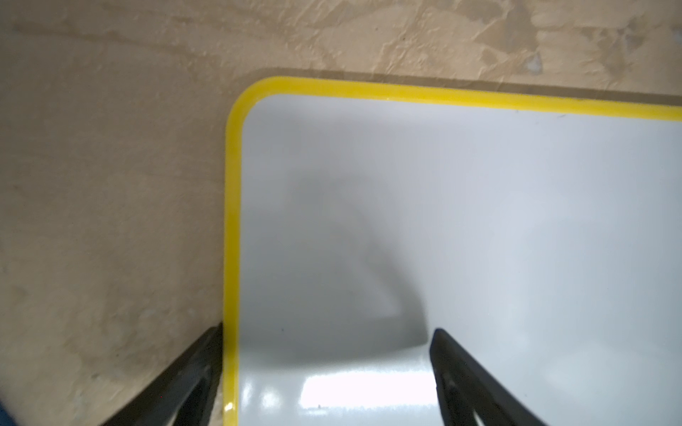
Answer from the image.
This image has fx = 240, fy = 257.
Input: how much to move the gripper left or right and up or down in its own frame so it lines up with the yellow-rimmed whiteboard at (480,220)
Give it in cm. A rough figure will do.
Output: 6 cm to the right and 4 cm up
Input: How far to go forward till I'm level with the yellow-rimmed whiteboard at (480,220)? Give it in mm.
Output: roughly 17 mm
